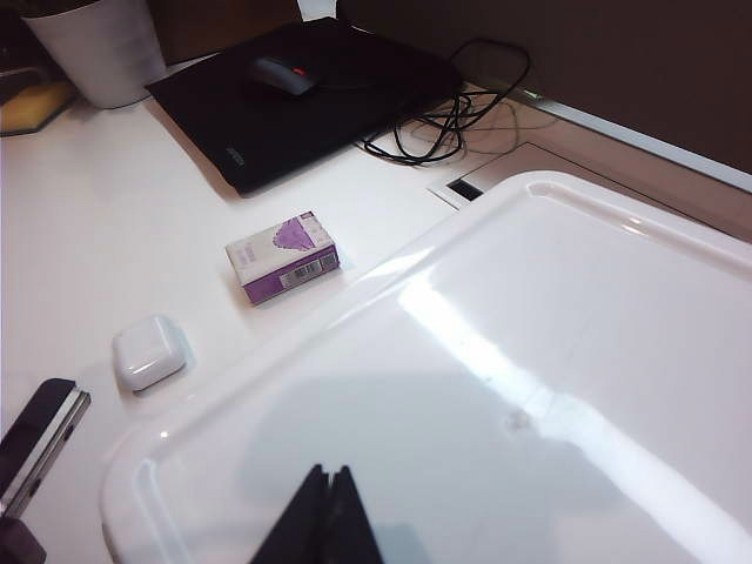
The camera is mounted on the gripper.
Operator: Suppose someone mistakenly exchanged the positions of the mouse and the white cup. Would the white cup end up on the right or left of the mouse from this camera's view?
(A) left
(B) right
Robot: B
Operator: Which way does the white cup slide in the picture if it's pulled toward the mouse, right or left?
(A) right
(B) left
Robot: A
